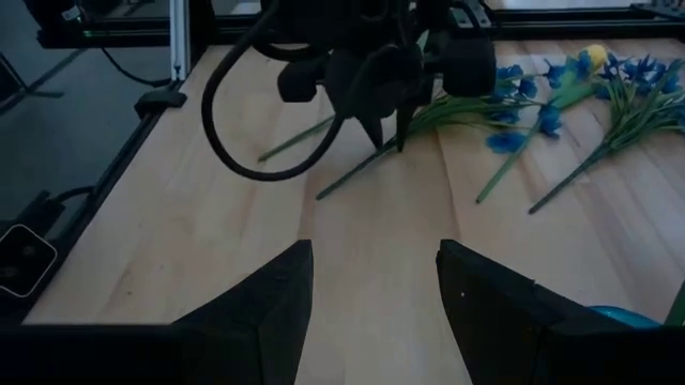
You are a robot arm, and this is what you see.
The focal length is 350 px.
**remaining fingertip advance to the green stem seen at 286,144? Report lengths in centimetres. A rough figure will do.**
28

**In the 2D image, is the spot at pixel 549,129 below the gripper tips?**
no

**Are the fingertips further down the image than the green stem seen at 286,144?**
yes

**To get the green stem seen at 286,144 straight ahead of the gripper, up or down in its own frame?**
down

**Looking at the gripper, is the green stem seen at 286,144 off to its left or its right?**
left

